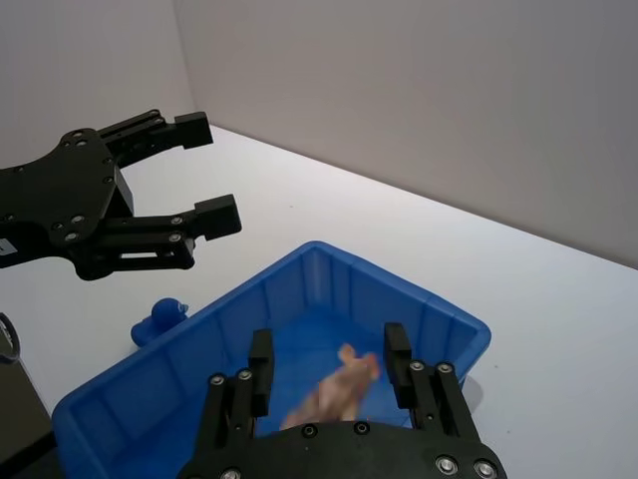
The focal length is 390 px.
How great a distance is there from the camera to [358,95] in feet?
1.88

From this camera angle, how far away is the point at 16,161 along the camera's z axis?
681mm

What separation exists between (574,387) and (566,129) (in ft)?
0.88

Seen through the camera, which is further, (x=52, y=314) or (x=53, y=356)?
(x=52, y=314)

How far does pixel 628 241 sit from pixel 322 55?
18.18 inches

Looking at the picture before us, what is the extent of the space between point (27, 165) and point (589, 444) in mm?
398

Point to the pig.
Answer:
[335,395]

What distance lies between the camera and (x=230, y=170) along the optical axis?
67.3 centimetres

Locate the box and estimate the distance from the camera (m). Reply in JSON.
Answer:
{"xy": [454, 328], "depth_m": 0.293}

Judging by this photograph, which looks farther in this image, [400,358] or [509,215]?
[509,215]

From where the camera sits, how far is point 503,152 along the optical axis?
47.5 centimetres

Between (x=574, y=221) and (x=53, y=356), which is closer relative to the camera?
(x=53, y=356)

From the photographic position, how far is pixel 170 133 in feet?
0.74

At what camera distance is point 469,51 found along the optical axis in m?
0.45

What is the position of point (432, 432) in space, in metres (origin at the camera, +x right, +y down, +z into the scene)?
(0.036, 0.060, 0.122)

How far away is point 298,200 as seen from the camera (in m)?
0.58

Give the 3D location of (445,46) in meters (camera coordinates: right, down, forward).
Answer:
(0.152, -0.230, 0.463)

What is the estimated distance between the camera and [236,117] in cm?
79.7

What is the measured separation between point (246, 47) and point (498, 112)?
1.462 feet
